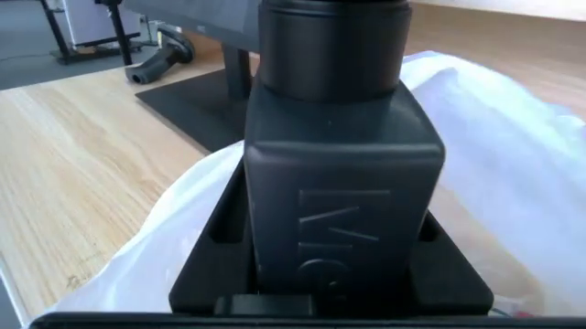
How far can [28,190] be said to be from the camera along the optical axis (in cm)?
29.0

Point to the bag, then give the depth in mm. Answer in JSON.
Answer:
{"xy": [522, 137], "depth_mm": 141}

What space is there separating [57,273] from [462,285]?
265 millimetres

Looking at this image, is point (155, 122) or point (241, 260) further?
point (155, 122)

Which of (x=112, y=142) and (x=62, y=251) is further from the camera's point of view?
(x=112, y=142)

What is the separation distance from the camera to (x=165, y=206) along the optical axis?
0.488 feet

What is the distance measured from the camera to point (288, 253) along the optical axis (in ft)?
0.216

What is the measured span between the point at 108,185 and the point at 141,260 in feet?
0.641

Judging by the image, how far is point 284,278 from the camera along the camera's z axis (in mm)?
70

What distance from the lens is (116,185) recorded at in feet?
0.997

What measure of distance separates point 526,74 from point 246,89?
36.4cm

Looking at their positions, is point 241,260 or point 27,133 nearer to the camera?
point 241,260

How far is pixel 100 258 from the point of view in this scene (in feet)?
0.762

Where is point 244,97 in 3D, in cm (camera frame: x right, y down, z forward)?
(-7.0, -10.1, 44.6)

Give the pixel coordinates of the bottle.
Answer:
[343,175]

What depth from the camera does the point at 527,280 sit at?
0.191 metres

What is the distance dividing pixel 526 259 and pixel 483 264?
0.190 feet

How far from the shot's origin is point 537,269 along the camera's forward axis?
0.156 meters

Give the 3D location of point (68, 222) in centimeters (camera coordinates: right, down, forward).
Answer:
(-19.5, 5.0, 26.0)
